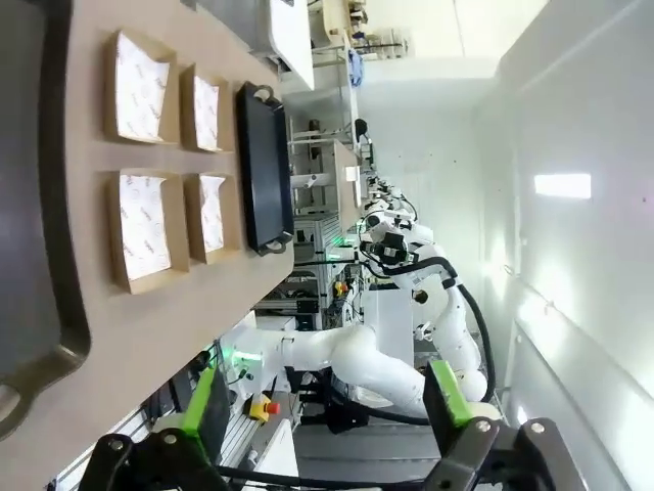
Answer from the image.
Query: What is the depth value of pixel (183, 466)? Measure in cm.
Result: 8.0 centimeters
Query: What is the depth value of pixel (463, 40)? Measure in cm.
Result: 365.5 centimeters
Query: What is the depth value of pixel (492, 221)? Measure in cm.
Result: 445.7 centimeters
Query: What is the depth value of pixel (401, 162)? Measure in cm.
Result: 471.1 centimeters
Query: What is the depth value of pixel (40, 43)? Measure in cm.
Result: 24.3 centimeters
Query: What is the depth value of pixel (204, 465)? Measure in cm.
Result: 8.1 centimeters
